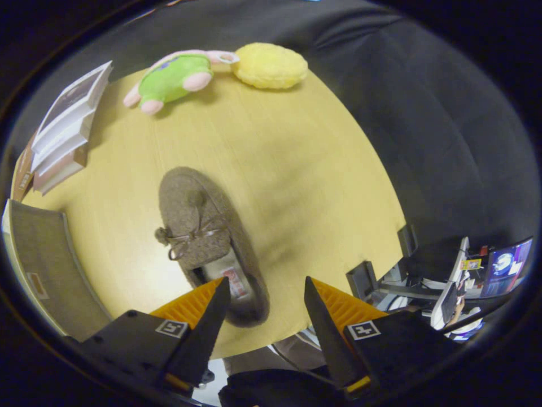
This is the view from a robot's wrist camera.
[INFO] closer one (the surface at (178, 273), the surface at (193, 98)): the surface at (178, 273)
[INFO] closer one (the surface at (289, 280), the surface at (256, 104)): the surface at (289, 280)
[INFO] closer one (the surface at (324, 118), the surface at (293, 307)): the surface at (293, 307)
[INFO] the surface at (357, 176) depth: 347 mm
[INFO] measured distance the surface at (293, 307) to the surface at (324, 118): 432 mm
